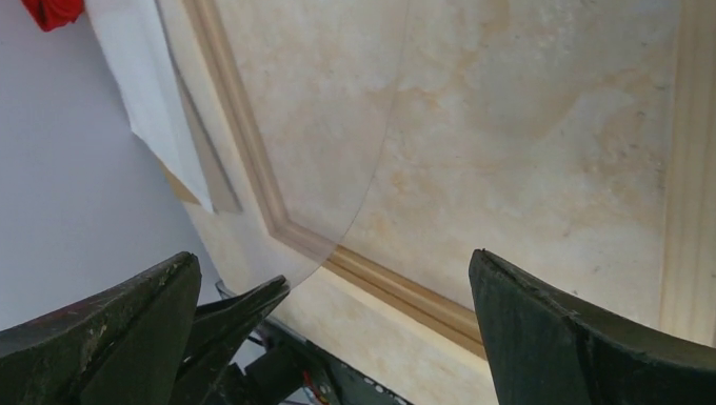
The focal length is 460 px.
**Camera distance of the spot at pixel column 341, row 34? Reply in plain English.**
The spot at pixel column 341, row 34 is at a depth of 23.3 centimetres.

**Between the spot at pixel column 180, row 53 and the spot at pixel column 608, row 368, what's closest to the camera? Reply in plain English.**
Weighing the spot at pixel column 180, row 53 against the spot at pixel column 608, row 368 for camera distance, the nearer is the spot at pixel column 608, row 368.

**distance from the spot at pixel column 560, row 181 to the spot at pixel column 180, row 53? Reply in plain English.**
The segment joining the spot at pixel column 560, row 181 and the spot at pixel column 180, row 53 has a length of 38.3 centimetres.

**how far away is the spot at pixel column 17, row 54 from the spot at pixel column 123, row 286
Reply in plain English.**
The distance of the spot at pixel column 123, row 286 from the spot at pixel column 17, row 54 is about 76.0 centimetres.

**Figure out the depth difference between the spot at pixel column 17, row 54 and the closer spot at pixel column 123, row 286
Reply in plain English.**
The spot at pixel column 17, row 54 is more remote from the camera than the spot at pixel column 123, row 286 by 55.5 centimetres.

